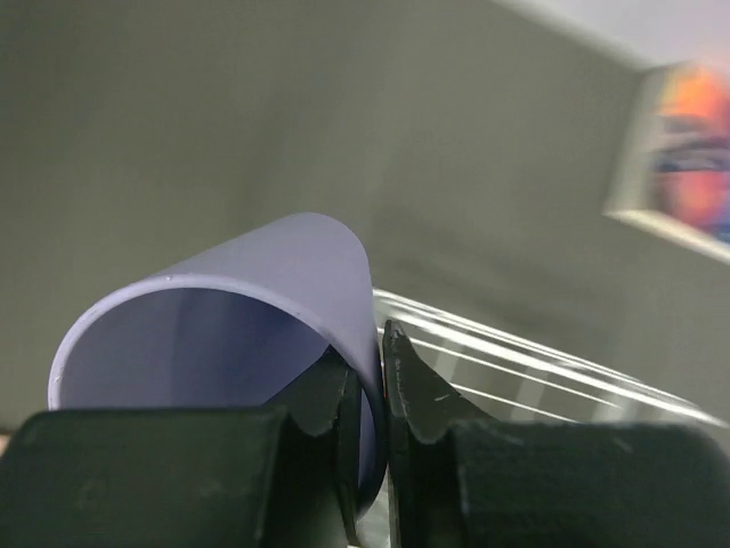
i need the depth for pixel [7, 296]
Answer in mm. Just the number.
351
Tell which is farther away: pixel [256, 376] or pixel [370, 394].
pixel [256, 376]
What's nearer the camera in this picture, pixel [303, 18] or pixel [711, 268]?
pixel [303, 18]
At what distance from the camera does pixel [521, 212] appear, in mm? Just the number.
416
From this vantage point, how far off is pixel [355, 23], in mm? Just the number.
378
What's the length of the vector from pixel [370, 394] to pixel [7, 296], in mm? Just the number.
382
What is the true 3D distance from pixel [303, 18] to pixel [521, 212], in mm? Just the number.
256
